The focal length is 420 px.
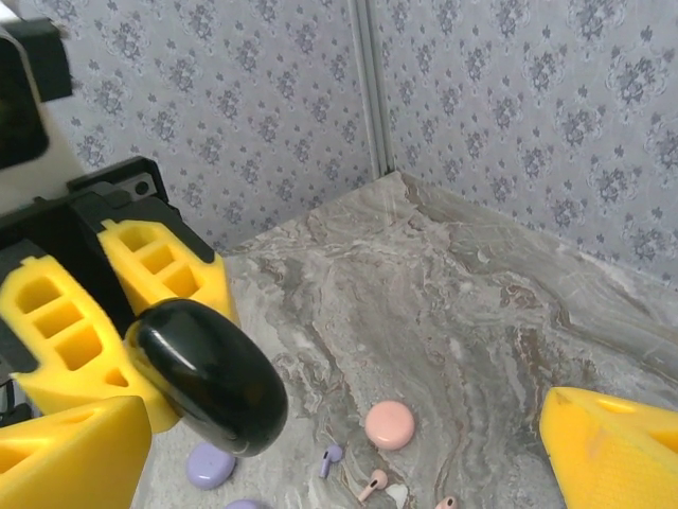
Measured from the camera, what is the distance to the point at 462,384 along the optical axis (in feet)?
1.478

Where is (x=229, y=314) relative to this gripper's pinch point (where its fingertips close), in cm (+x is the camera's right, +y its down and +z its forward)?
(-3.6, -1.7, 3.7)

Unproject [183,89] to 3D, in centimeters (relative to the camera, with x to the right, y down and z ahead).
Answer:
(-25.8, -27.2, 67.7)

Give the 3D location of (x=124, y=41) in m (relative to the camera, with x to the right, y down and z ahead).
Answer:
(-0.320, -0.316, 0.608)

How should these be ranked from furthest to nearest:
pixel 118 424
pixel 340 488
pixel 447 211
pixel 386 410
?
pixel 447 211, pixel 386 410, pixel 340 488, pixel 118 424

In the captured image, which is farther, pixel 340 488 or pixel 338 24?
pixel 338 24

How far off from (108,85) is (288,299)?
16.66 inches

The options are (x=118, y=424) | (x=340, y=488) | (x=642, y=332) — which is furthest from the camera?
(x=642, y=332)

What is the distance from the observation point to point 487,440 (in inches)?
15.56

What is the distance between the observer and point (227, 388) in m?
0.095

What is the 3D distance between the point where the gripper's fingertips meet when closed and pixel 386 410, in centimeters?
35.2

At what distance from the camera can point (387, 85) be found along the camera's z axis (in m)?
0.835

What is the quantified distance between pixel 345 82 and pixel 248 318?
0.514 metres

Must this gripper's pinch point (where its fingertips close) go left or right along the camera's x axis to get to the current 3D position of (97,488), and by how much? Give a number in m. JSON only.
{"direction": "left", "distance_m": 0.046}

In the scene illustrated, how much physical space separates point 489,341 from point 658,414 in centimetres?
43.5

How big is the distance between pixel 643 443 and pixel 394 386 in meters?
0.415

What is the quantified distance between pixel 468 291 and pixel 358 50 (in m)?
0.529

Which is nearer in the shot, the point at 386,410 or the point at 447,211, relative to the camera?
the point at 386,410

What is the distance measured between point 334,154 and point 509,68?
0.396m

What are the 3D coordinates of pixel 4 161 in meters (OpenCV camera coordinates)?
(-0.110, -0.031, 0.134)

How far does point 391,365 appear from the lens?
1.603ft

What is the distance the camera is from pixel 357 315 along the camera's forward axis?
0.565 metres

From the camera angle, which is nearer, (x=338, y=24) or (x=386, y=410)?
(x=386, y=410)

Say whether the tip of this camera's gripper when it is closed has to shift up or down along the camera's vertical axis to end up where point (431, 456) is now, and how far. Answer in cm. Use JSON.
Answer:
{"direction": "down", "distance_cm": 15.7}

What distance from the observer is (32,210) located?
14.0cm

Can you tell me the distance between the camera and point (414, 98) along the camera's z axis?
0.782 metres

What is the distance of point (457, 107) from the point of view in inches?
27.60
